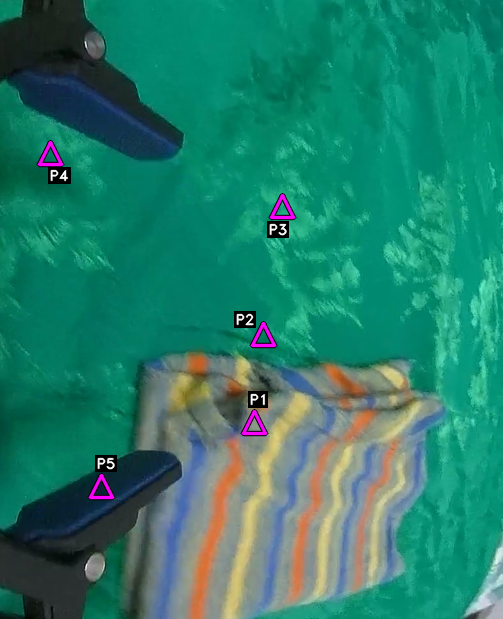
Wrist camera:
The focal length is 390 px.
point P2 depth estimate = 0.264 m
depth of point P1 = 0.247 m
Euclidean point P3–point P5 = 0.218 m
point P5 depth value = 0.089 m
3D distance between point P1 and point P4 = 0.200 m
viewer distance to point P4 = 0.174 m
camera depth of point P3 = 0.264 m
